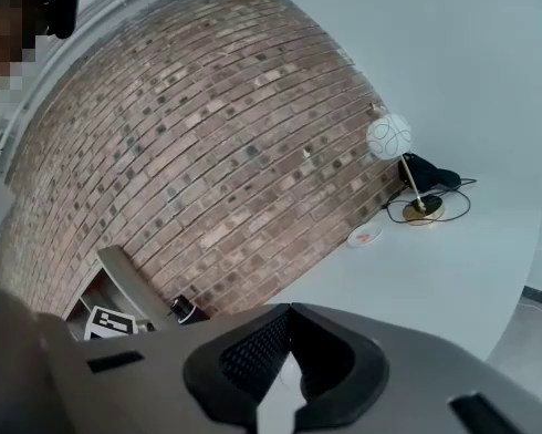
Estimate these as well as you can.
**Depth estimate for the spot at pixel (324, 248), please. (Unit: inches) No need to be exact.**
Close to 26 inches.

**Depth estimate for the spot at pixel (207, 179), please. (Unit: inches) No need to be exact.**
Close to 24 inches.

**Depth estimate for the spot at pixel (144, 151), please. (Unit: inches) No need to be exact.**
Close to 23 inches.

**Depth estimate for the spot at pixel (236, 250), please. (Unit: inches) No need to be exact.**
Close to 25 inches.

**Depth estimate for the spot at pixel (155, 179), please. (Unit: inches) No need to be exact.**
Close to 23 inches.

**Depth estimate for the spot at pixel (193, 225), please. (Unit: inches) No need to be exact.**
Close to 24 inches.

